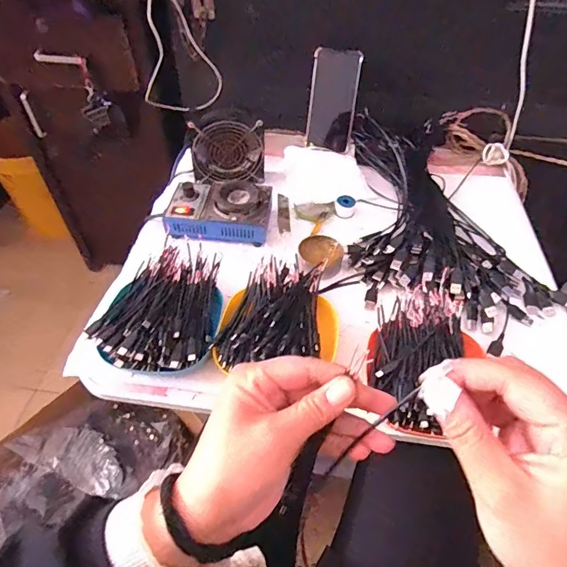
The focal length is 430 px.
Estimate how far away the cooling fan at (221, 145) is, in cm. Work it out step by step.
Edge pixels: (190, 145), (264, 145)
Physical span ≈ 12.1 cm
Span in pixels = 264 - 190 = 74 px
Depth = focal length × physical span / span in pixels = 430 × 12.1 / 74 = 70.3 cm
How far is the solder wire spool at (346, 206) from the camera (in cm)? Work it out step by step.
Edge pixels: (345, 195), (345, 218)
Physical span ≈ 3.8 cm
Span in pixels = 218 - 195 = 23 px
Depth = focal length × physical span / span in pixels = 430 × 3.8 / 23 = 71.0 cm
